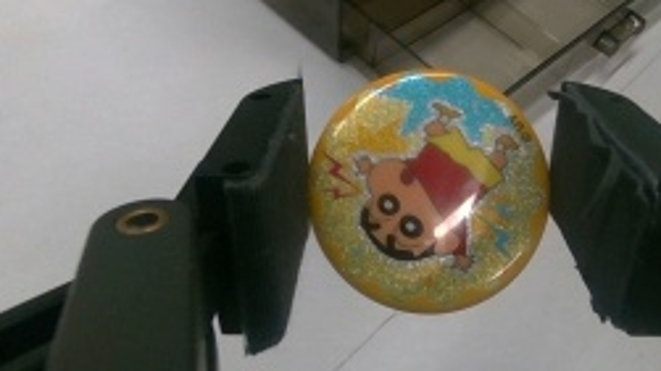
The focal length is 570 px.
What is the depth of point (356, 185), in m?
0.093
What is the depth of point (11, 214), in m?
0.223
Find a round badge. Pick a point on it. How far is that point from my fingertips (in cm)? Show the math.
Where the fingertips would meet: pixel (417, 157), depth: about 10.8 cm
Round badge: pixel (427, 164), depth: about 9.3 cm
Forward = object depth - fingertip depth = 9.3 - 10.8 = -1.5 cm
Right of the fingertips: about 0.1 cm
Down from the fingertips: about 0.2 cm
Distance = sqrt(forward^2 + right^2 + down^2) = sqrt((-1.5)^2 + 0.1^2 + 0.2^2) = 1.5 cm
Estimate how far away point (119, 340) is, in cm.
5.6
